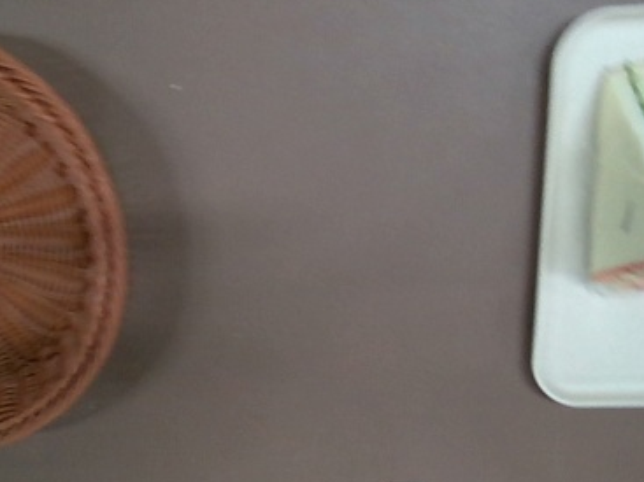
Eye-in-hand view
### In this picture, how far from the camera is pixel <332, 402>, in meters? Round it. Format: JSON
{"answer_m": 0.51}

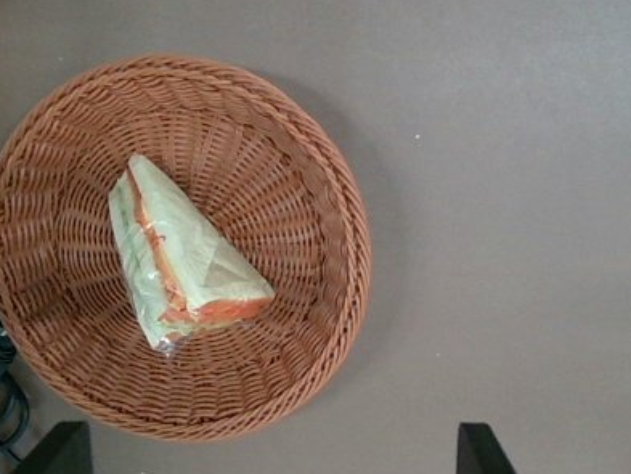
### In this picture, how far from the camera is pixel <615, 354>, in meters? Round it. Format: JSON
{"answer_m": 0.51}

